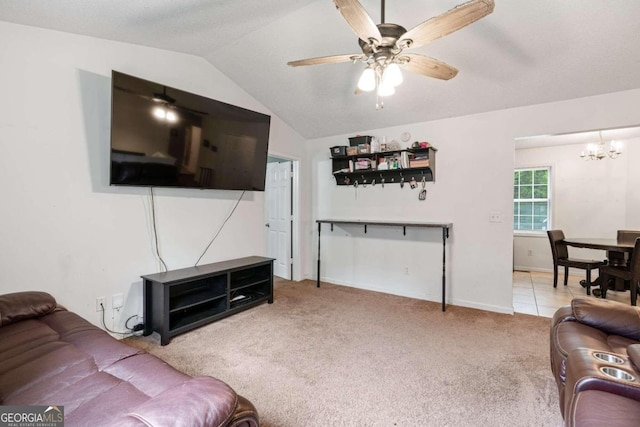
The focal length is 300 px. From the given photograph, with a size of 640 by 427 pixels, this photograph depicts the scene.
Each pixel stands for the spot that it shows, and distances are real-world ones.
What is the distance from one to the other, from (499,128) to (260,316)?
3.39 m

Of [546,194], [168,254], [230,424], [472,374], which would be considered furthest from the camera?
[546,194]

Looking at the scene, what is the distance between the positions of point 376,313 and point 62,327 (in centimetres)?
271

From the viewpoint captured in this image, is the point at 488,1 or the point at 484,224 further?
the point at 484,224

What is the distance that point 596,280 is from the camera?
13.6 ft

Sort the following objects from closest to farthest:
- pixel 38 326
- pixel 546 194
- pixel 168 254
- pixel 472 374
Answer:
pixel 38 326
pixel 472 374
pixel 168 254
pixel 546 194

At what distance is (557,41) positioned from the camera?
2.39 metres

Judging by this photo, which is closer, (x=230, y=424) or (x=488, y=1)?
(x=230, y=424)

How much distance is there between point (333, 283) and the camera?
15.3ft

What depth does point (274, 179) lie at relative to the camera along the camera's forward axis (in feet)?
16.2

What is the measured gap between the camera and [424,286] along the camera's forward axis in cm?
390

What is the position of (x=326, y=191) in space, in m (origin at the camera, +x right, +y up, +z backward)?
(0.10, 0.35, -4.74)

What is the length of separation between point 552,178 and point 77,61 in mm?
6883

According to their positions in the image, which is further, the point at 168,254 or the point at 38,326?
the point at 168,254

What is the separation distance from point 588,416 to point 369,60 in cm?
195

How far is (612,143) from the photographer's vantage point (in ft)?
14.6

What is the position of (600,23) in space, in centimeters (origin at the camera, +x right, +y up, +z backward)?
(207, 140, -221)

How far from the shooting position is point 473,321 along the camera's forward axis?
3.14 meters

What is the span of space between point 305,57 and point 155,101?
1.48 metres

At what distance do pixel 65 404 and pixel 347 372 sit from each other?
161cm

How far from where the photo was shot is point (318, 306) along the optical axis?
11.8 ft

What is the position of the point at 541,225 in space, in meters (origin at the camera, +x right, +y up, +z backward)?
(4.16, -0.23, -5.63)

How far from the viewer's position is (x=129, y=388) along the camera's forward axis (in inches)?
47.6
